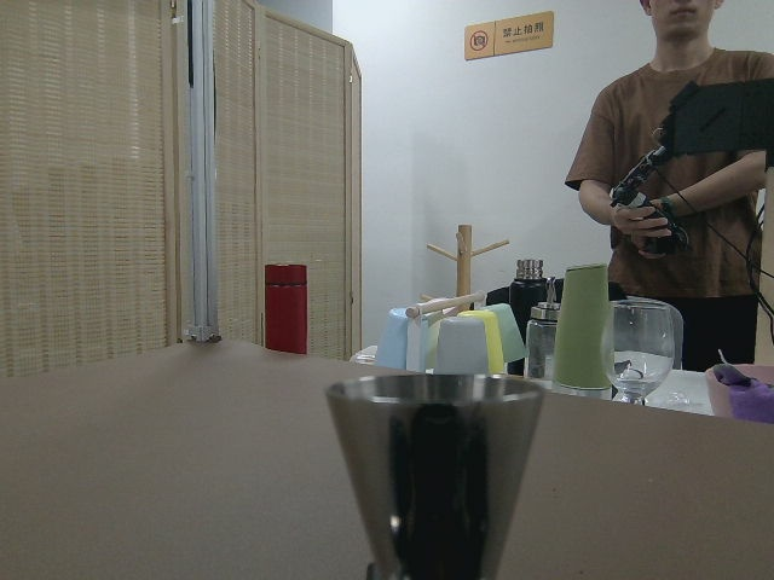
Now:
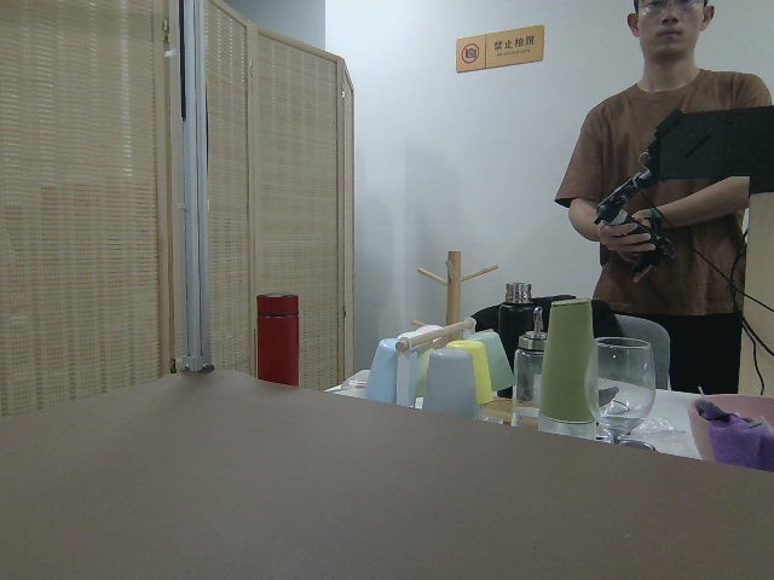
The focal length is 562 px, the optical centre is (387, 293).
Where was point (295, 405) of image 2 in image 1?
[304, 370]
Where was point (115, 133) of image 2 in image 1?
[122, 110]
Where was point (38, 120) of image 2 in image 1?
[45, 95]
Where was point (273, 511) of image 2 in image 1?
[283, 459]
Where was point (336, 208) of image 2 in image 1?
[344, 193]
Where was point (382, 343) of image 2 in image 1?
[392, 312]
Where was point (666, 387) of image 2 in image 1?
[679, 367]
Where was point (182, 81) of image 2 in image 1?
[189, 46]
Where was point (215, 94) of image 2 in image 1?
[223, 75]
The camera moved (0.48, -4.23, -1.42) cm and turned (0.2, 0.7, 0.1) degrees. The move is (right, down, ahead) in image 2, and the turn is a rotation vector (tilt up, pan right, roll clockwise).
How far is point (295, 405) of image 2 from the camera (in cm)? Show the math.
Match in image 1: (304, 370)
Lens distortion: small
Corrected for the turn = (304, 370) rotated by (-0.2, -0.7, -0.1) degrees = (297, 372)
Parallax in y = 372 − 405 = -33 px
Pixels from centre = 372 − 293 = 79 px
Depth = (focal length × move down − pixels from centre × move ahead) / parallax = (562 × (-4.23) − 79 × (-1.42)) / (-33) = (-2377.26 − (-112.18)) / (-33) = -2265.08 / (-33) = 68.6 cm
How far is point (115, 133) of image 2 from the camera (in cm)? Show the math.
Match in image 1: (122, 110)
Lens distortion: small
Corrected for the turn = (122, 110) rotated by (-0.2, -0.7, -0.1) degrees = (114, 112)
Parallax in y = 112 − 133 = -21 px
Pixels from centre = 112 − 293 = -181 px
Depth = (focal length × move down − pixels from centre × move ahead) / parallax = (562 × (-4.23) − (-181) × (-1.42)) / (-21) = (-2377.26 − 257.02) / (-21) = -2634.28 / (-21) = 125.4 cm
